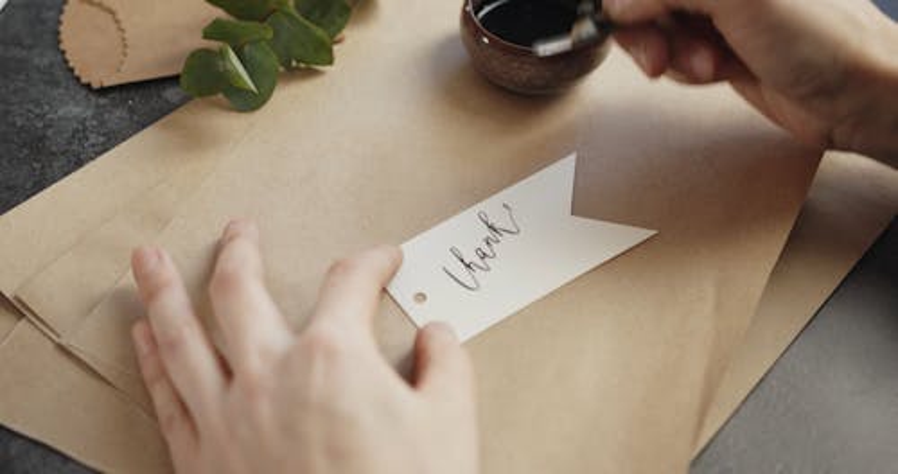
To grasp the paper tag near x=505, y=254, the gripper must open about 37 millimeters.
